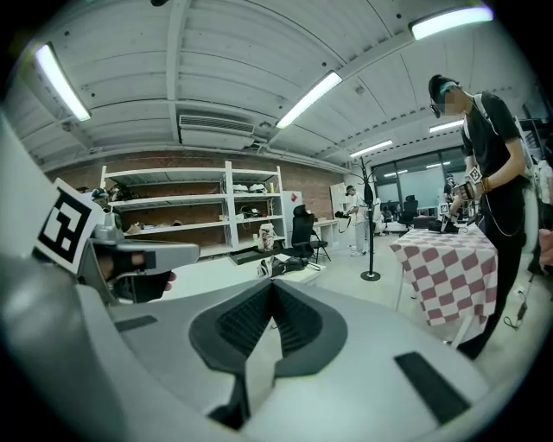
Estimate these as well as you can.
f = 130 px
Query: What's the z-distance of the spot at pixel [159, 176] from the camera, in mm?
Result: 1601
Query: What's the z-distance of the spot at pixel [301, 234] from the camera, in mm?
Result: 2037
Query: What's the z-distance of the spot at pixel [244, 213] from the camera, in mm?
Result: 2160
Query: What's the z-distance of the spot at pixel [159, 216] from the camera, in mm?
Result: 1866
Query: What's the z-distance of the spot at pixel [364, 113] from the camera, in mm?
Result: 1881
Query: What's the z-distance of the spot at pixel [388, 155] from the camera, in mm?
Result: 3470
